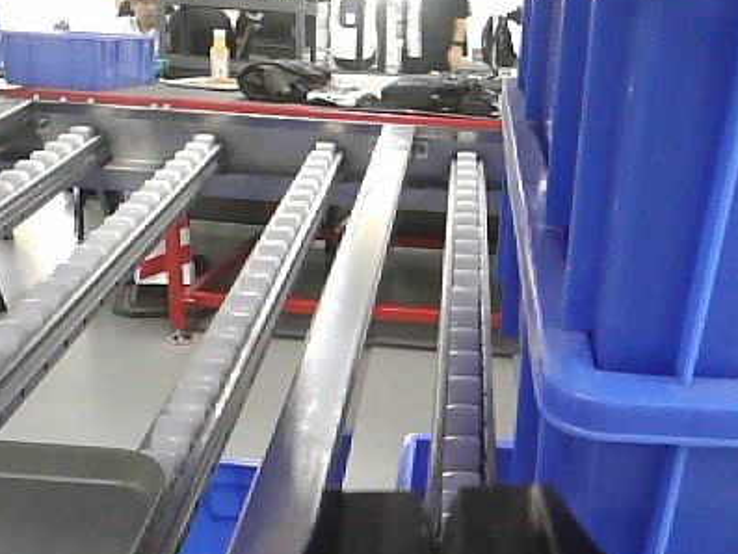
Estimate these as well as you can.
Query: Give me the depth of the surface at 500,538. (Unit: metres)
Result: 0.097 metres
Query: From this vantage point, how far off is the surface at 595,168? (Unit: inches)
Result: 10.8 inches
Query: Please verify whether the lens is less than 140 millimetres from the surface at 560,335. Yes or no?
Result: no
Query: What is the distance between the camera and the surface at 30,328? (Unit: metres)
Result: 0.679 metres
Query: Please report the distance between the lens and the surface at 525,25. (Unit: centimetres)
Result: 65.7 centimetres
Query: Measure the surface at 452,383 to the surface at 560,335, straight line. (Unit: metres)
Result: 0.313 metres
